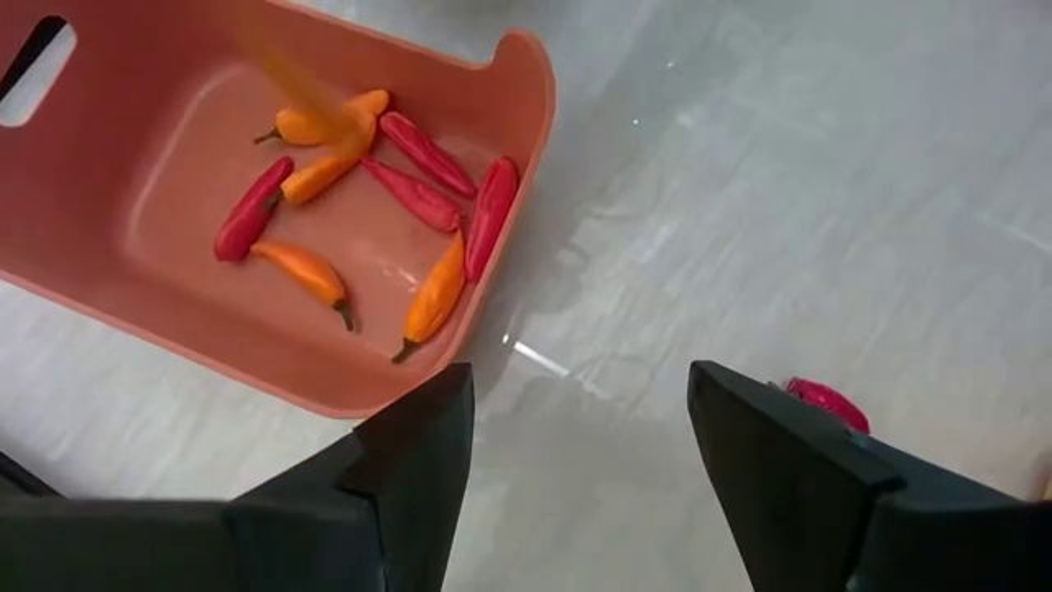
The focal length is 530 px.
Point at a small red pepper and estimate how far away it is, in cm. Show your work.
Pixel: (239, 232)
Endpoints: (220, 261), (288, 158)
Size in the image = √((288 - 220)² + (261 - 158)²) = 123 px
Physical size ≈ 5.7 cm
Depth = focal length × physical size / size in the image = 530 × 5.7 / 123 = 24.6 cm
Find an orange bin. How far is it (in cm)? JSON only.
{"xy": [133, 161], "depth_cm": 24.9}
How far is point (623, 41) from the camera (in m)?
0.267
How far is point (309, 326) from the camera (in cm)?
23.9
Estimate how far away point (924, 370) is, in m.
0.232
